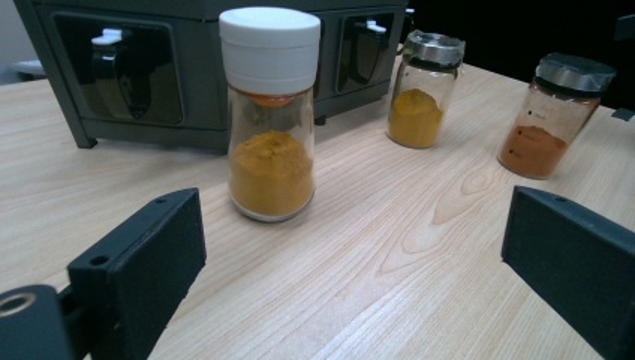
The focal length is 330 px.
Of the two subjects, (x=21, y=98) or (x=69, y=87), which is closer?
(x=69, y=87)

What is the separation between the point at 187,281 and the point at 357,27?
32.6 cm

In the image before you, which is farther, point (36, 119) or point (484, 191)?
point (36, 119)

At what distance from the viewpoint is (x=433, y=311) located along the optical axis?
0.666 ft

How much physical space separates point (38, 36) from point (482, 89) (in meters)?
0.567

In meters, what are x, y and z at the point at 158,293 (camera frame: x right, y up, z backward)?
(-0.036, -0.025, -0.072)

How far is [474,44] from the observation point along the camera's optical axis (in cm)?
74.7

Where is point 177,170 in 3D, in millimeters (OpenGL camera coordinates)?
(-129, 9, -298)

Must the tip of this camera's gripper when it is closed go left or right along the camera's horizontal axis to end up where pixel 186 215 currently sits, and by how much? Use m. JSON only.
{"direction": "left", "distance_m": 0.044}

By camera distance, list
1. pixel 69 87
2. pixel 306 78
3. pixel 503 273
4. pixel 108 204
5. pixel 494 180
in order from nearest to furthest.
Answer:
pixel 306 78 → pixel 503 273 → pixel 108 204 → pixel 69 87 → pixel 494 180

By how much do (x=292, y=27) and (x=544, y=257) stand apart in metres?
0.155

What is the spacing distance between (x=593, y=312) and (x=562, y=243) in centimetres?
1.5

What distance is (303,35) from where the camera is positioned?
0.592 feet

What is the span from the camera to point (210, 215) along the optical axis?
0.253 metres

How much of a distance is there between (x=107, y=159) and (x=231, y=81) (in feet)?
0.599

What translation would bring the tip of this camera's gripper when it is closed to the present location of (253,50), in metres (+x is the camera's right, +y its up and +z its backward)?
(-0.044, 0.078, -0.063)

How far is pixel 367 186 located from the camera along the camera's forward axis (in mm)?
300

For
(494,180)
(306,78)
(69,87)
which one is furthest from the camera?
(494,180)

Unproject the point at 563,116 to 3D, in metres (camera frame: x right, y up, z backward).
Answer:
(0.221, 0.058, -0.290)

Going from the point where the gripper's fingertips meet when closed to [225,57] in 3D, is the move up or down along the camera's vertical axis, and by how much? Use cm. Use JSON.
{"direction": "up", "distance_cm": 8.0}

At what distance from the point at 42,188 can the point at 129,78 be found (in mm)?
116

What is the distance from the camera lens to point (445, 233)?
0.850 feet

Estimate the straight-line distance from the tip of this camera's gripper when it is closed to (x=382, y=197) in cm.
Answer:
18.2

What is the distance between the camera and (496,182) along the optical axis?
321 millimetres

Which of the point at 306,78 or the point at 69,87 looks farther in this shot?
the point at 69,87

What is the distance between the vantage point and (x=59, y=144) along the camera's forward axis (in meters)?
0.315

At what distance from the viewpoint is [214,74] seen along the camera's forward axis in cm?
26.5
